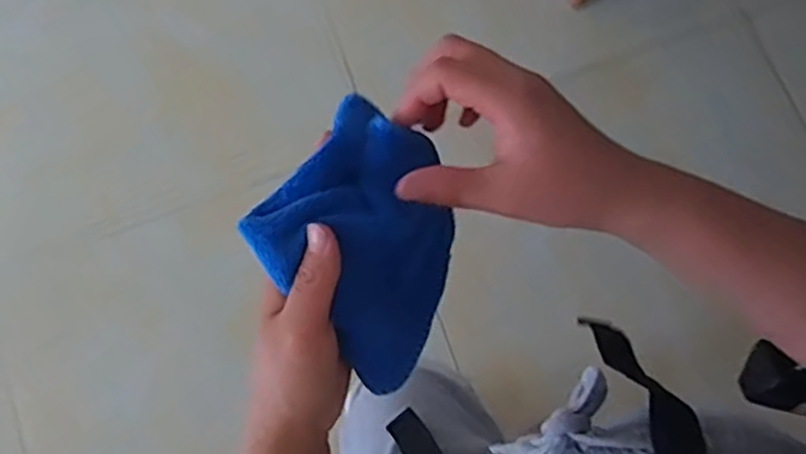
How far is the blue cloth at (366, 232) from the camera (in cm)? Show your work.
Edges: (423, 133), (285, 295)
Actual size: about 10.8 cm
Apparent size = sqrt((423 - 285)^2 + (295 - 133)^2) = 213 px
Focal length: about 730 px
Depth = focal length * actual size / apparent size = 730 * 10.8 / 213 = 37.0 cm
